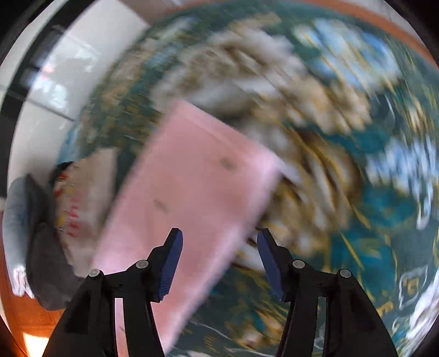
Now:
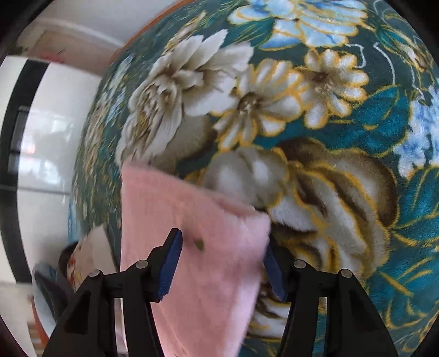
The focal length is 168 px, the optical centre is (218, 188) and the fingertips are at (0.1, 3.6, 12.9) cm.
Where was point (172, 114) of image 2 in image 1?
[223, 80]
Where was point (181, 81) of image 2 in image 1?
[240, 61]
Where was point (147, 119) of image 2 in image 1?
[198, 76]
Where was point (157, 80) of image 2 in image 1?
[219, 51]
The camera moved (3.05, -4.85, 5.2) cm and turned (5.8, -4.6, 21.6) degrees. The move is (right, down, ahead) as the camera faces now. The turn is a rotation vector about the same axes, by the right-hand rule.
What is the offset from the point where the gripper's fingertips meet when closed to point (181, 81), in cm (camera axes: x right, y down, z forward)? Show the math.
Same point in image 1: (240, 61)
Lens distortion: large, but it mostly cancels out here
With the camera's turn undone = (240, 61) rotated by (-5.8, 4.6, -21.6) degrees = (209, 84)
Parallax in x = 209 - 181 = 28 px
Pixels from centre = 209 - 218 = -9 px
Depth = (focal length * move right - pixels from centre * move ahead) / parallax = (168 * 3.05 - (-9) * 5.2) / 28 = (512.4 - (-46.8)) / 28 = 559.2 / 28 = 20.0 cm
Right of the camera ≈ -5.3 cm
Down from the camera ≈ -15.1 cm
From the fingertips = (right, down, depth) - fingertips = (-5.3, -15.1, 20.0) - (0.1, 3.6, 12.9) = (-5.4, -18.7, 7.1) cm
Between the fingers? no
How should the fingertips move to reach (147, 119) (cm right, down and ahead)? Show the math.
Same point in image 1: (198, 76)
Lens distortion: large, but it mostly cancels out here
With the camera's turn undone = (198, 76) rotated by (-5.8, 4.6, -21.6) degrees = (178, 112)
Parallax in x = 178 - 147 = 31 px
Pixels from centre = 178 - 218 = -40 px
Depth = (focal length * move right - pixels from centre * move ahead) / parallax = (168 * 3.05 - (-40) * 5.2) / 31 = (512.4 - (-208)) / 31 = 720.4 / 31 = 23.2 cm
Right of the camera ≈ -11.2 cm
Down from the camera ≈ -10.7 cm
From the fingertips = (right, down, depth) - fingertips = (-11.2, -10.7, 23.2) - (0.1, 3.6, 12.9) = (-11.3, -14.3, 10.3) cm
Between the fingers? no
